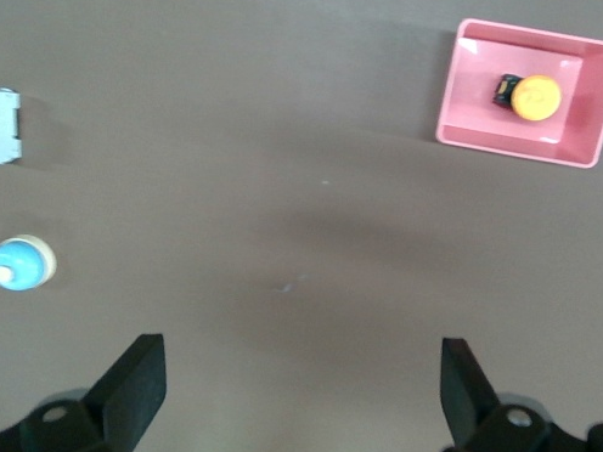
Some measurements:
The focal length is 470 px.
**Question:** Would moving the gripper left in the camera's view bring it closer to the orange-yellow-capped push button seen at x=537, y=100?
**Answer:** no

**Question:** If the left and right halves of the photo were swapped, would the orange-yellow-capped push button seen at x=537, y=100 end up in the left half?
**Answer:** yes

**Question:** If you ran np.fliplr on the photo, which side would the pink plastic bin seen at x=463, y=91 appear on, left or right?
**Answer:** left

